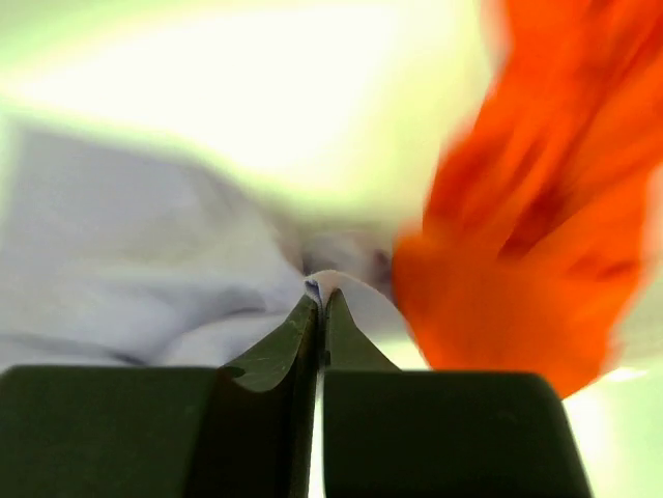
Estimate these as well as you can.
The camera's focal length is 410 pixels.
Input: In three-dimensional space, how far apart are pixel (445, 76) and pixel (56, 331)?
Output: Approximately 0.378 metres
Input: Depth-wise, pixel (445, 76) or pixel (56, 331): which comes first?
Output: Pixel (56, 331)
Input: Give the 3D distance separating pixel (297, 188) and pixel (19, 74).
Output: Approximately 0.295 metres
Input: Camera-to-pixel (346, 28) range?
Output: Approximately 0.368 metres
